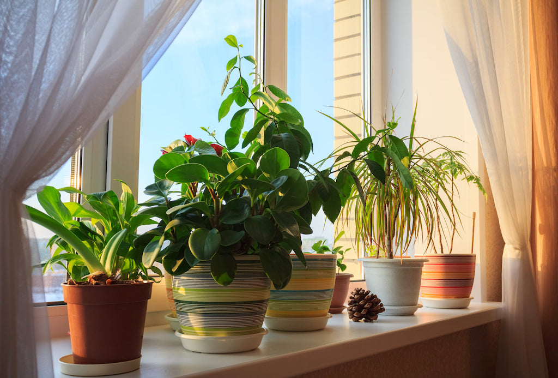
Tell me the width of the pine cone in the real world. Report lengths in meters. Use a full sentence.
Side to side, the width of the pine cone is about 0.07 m.
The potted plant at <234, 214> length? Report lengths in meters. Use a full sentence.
The longest visible dimension of the potted plant at <234, 214> is 0.44 m.
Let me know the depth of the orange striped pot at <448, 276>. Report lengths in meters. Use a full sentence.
Relative to the camera, the orange striped pot at <448, 276> sits at a depth of 1.71 m.
